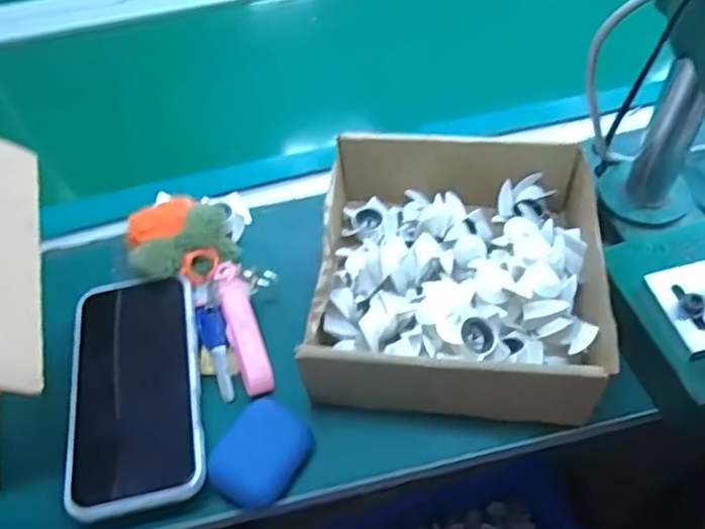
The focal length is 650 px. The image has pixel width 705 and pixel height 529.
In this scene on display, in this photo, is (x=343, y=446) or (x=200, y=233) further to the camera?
(x=200, y=233)

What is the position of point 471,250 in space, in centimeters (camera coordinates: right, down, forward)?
(8.8, -1.0, 48.1)

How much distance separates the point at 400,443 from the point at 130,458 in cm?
19.5

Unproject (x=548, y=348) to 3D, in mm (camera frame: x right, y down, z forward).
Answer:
(127, 54, 416)

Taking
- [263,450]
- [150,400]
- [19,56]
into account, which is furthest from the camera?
[19,56]

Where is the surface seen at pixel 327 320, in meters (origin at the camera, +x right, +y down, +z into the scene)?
(-0.017, 0.040, 0.455)

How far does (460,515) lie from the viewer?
3.395 feet

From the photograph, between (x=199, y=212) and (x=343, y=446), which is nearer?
(x=343, y=446)

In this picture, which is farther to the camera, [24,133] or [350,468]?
[24,133]

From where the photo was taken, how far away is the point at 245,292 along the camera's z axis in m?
0.471

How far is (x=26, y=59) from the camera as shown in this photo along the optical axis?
1.224 m

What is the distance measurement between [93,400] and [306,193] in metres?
0.238

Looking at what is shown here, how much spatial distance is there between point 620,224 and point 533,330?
4.73 inches

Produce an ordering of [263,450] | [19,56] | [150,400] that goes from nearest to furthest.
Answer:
[263,450], [150,400], [19,56]

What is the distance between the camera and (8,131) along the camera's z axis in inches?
49.39

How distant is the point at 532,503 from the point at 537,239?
0.732m

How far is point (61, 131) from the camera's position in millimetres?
1312

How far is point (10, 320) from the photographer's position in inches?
14.58

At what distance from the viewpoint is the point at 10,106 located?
123.6cm

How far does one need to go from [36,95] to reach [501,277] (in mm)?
1145

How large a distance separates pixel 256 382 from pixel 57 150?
1.085 metres

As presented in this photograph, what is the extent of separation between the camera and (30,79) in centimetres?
124.2

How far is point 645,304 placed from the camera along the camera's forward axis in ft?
1.380
